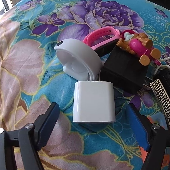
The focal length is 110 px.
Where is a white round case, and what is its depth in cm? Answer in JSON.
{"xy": [79, 59], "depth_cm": 10.5}
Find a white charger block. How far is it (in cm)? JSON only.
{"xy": [94, 102], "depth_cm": 10.2}
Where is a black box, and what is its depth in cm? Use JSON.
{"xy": [123, 70], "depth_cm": 11.9}
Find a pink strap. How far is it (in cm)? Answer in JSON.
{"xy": [100, 36], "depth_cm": 17.4}
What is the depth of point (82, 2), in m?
0.242
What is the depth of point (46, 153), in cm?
9.3
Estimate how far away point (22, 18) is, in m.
0.202
